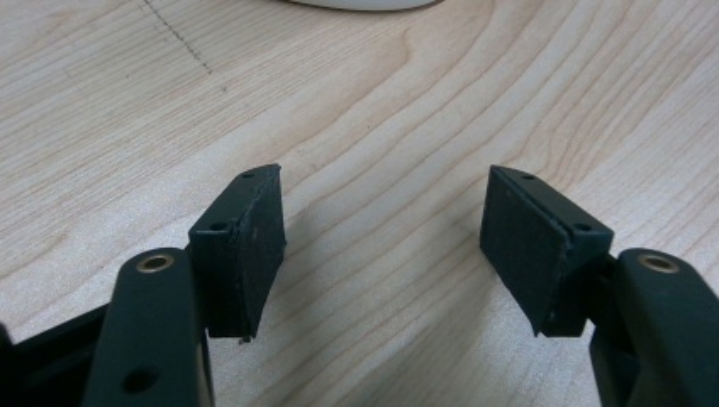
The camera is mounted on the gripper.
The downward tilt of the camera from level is 64 deg.
